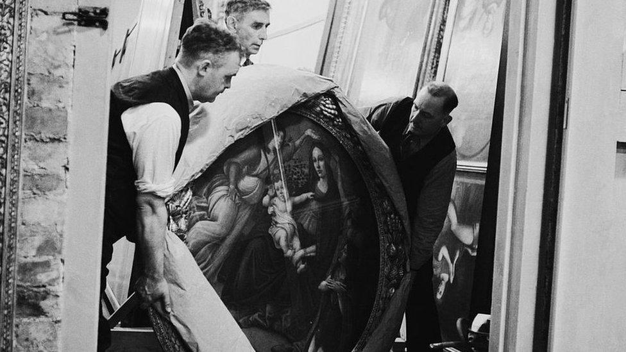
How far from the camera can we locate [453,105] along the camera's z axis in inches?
131

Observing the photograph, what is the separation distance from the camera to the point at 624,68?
10.1ft

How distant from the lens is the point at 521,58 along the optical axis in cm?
306

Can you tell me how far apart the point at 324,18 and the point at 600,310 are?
1.64 m

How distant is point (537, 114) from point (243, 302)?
4.57 ft

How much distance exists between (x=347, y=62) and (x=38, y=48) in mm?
1287

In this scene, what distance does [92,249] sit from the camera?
248 cm

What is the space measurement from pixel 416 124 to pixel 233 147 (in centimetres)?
87

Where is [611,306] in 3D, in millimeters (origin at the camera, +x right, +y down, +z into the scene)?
(1238, 542, 3111)

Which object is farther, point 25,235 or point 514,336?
point 514,336

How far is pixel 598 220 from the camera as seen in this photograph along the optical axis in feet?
10.0

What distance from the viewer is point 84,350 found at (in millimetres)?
2492

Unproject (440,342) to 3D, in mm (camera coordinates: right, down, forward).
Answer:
(587, 765, 3457)

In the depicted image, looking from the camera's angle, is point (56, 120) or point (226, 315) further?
point (226, 315)

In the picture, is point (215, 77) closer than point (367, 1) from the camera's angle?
Yes

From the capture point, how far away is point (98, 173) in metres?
2.47

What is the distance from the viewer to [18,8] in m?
2.36

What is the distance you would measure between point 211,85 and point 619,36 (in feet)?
5.44

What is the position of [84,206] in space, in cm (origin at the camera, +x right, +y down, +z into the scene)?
(-75, 10, 247)

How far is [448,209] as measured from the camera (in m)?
3.35

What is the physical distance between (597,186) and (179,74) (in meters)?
1.72
